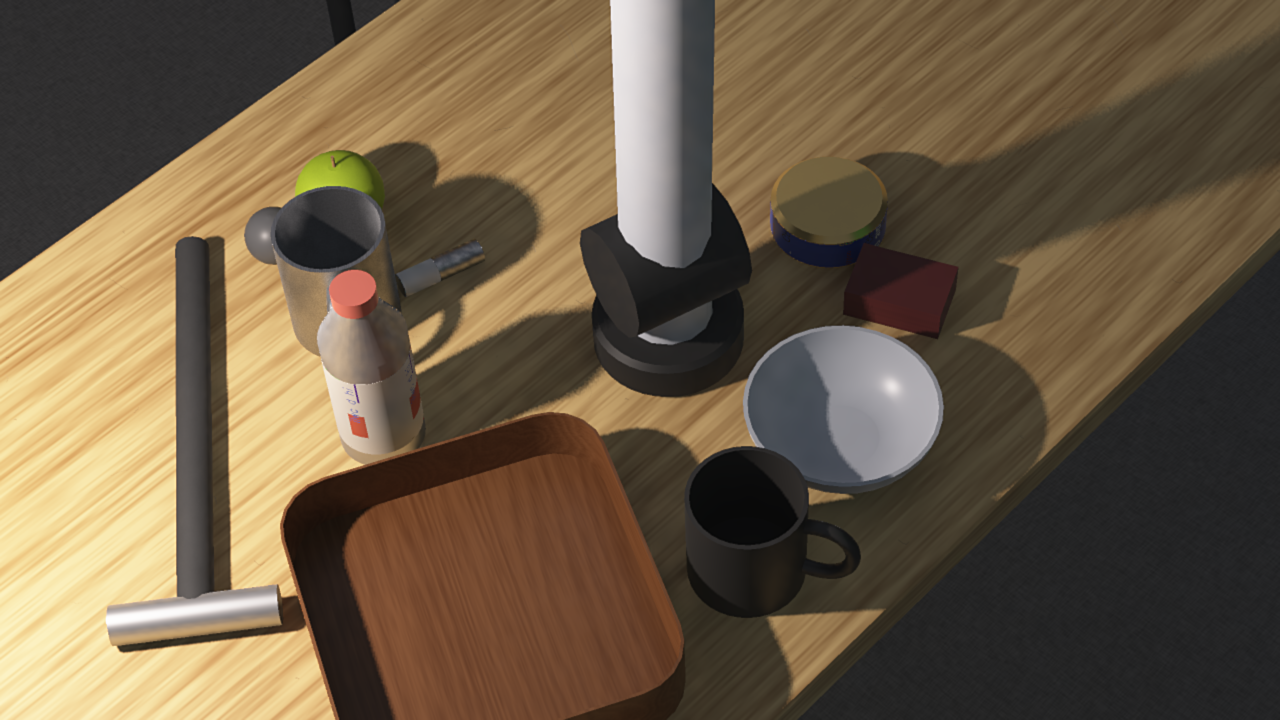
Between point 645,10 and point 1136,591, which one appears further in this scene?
point 1136,591

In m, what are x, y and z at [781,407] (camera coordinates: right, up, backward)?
(0.098, -0.033, -1.587)

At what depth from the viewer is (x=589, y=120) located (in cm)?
177.3

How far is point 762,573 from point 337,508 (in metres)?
0.297

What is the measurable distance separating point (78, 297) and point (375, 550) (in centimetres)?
32.6

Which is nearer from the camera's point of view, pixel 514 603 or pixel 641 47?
pixel 641 47

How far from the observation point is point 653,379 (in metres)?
1.590

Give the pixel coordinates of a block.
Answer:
(900,290)

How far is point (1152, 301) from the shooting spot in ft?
5.399

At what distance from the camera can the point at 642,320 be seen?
1.532 m

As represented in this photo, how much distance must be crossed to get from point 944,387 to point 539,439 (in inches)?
11.26

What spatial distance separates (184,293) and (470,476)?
0.259 metres

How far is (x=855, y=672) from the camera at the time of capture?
7.996 feet

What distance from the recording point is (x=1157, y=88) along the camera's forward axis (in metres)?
1.773

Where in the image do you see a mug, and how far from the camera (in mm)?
(754, 514), 1537 mm

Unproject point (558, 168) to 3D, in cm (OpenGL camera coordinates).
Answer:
(-6.2, 14.5, -174.4)

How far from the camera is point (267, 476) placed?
62.20 inches

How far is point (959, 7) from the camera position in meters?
1.834

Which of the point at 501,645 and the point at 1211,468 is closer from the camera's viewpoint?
the point at 501,645
